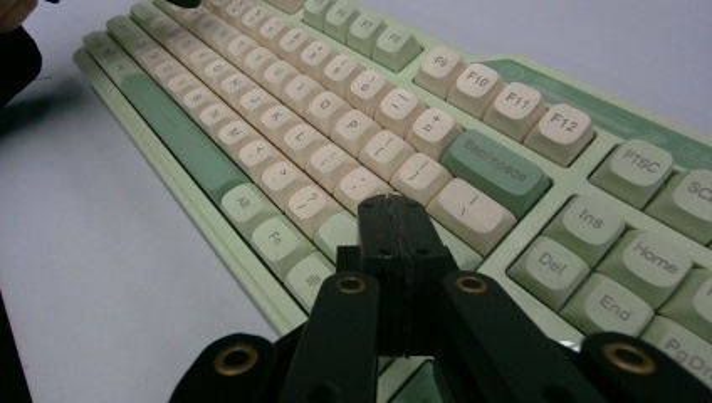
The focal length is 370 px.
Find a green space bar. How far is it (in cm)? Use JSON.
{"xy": [209, 165], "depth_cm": 16.5}
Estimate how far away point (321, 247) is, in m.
0.136
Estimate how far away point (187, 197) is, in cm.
16.4
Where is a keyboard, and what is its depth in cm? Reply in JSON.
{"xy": [294, 106], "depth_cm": 17.6}
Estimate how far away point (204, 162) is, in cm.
16.7
